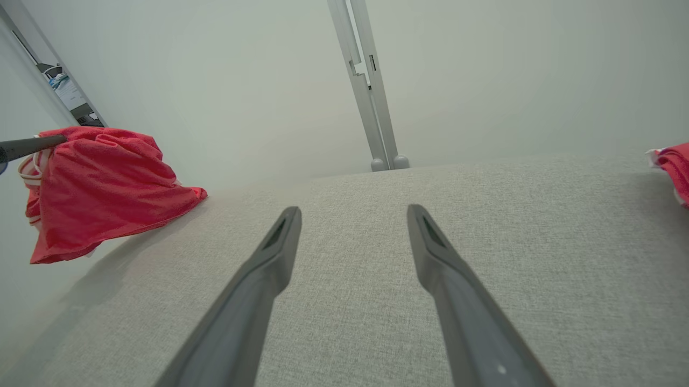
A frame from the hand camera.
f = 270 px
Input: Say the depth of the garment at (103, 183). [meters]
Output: That's 0.387 meters.
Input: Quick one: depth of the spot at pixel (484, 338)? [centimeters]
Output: 5.8 centimeters.
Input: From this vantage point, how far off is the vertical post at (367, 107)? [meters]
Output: Its depth is about 0.689 meters.
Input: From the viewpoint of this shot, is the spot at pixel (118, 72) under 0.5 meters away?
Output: no
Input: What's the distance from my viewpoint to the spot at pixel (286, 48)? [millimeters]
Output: Looks like 665 millimeters.
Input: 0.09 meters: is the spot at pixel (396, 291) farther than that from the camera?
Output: yes
